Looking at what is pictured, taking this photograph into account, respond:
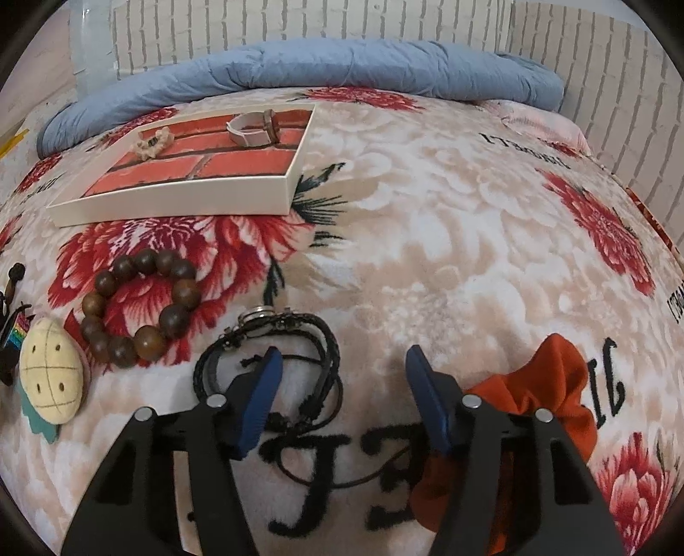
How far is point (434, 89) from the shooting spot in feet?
1.86

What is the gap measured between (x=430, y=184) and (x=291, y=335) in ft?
0.63

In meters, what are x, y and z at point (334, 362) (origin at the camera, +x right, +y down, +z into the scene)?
(-0.004, 0.037, 0.117)

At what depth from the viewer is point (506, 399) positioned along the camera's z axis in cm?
8.7

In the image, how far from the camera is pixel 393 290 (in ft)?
0.51

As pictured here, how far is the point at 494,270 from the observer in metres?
0.16

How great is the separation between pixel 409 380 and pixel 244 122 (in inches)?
13.99

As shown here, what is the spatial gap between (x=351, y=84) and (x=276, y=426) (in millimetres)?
754

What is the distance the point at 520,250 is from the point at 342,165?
0.622 feet

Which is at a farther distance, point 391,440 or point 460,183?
point 460,183

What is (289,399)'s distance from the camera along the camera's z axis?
11.1cm

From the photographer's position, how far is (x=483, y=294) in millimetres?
150

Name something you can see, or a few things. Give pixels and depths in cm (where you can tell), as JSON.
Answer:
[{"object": "black braided cord bracelet", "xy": [299, 342]}, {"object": "pineapple", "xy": [51, 385]}, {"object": "tray", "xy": [171, 205], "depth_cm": 17.9}, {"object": "orange scrunchie", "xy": [547, 385], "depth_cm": 8.2}, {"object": "bead bracelet", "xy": [141, 308]}]

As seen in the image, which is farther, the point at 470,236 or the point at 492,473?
the point at 470,236

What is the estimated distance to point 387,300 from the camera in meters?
0.15

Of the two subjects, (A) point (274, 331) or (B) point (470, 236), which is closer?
(A) point (274, 331)

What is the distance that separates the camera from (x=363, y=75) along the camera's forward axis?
0.54 metres

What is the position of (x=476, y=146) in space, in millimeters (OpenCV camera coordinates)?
(205, -207, 332)
